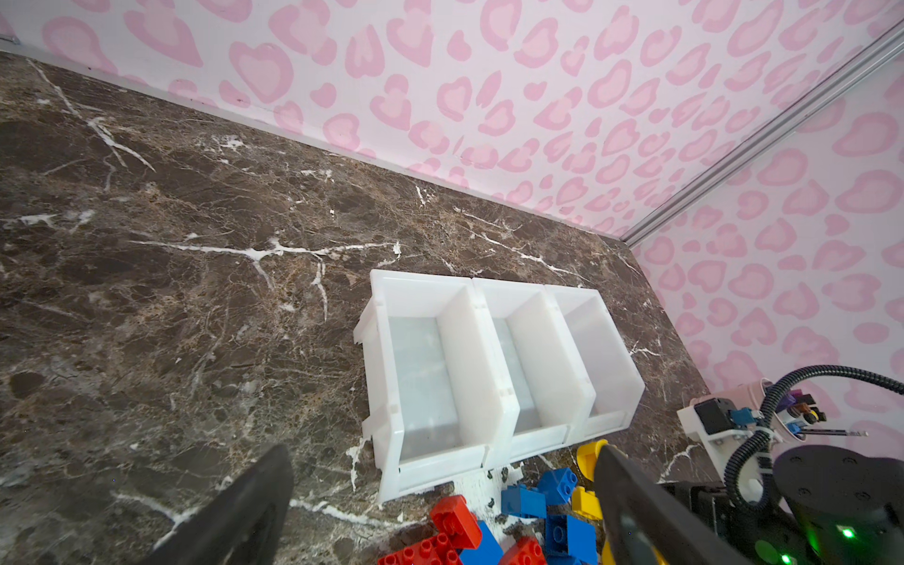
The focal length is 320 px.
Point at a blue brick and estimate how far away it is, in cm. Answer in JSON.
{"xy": [569, 534], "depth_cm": 31.4}
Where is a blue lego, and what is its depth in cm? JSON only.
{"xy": [522, 501], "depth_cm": 31.2}
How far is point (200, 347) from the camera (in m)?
0.276
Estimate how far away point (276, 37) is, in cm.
39.3
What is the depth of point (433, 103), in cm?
49.5
